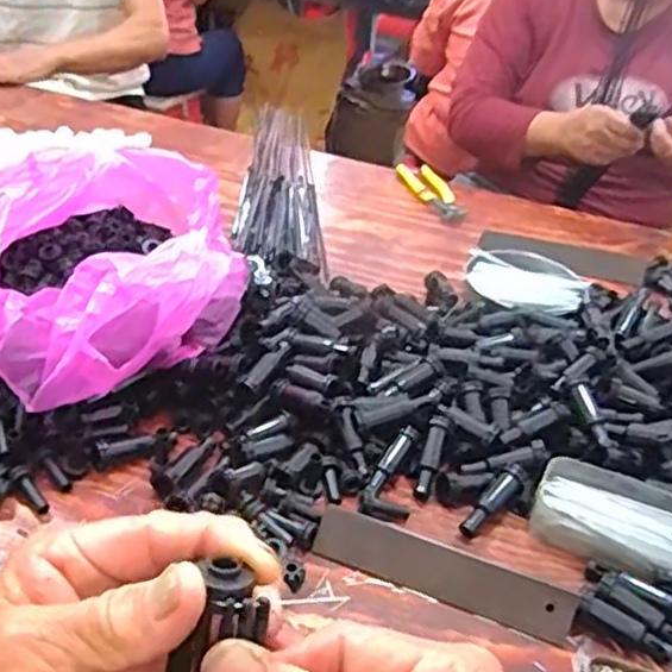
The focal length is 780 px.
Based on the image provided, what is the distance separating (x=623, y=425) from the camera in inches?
24.94

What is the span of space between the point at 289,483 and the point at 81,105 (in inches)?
35.06

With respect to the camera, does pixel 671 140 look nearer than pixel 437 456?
No

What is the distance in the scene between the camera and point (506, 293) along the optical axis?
85.5 cm

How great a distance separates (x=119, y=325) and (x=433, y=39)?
1344mm

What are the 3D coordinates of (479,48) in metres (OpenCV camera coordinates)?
(0.234, -0.470, 1.334)

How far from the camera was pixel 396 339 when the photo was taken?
71.8 centimetres

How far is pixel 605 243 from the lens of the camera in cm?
104.5

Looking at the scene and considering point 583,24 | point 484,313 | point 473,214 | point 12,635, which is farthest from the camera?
point 583,24

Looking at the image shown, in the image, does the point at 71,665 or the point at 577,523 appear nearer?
the point at 71,665

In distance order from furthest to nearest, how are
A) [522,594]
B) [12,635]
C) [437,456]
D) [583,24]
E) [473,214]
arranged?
1. [583,24]
2. [473,214]
3. [437,456]
4. [522,594]
5. [12,635]

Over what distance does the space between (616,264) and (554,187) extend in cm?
37.6

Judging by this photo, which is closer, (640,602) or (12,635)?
(12,635)

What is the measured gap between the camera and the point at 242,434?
1.987 feet

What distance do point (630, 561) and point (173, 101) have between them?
5.669ft

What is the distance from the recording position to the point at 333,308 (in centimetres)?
73.4

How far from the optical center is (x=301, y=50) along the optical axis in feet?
8.225

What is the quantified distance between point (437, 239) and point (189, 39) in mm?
1267

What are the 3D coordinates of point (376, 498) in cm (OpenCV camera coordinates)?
(3.0, 12.1, 57.2)

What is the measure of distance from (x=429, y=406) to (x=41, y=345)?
11.88 inches

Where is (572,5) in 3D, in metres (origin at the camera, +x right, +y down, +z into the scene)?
(0.362, -0.506, 1.265)

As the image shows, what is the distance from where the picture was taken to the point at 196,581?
217mm

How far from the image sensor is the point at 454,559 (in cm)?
52.2
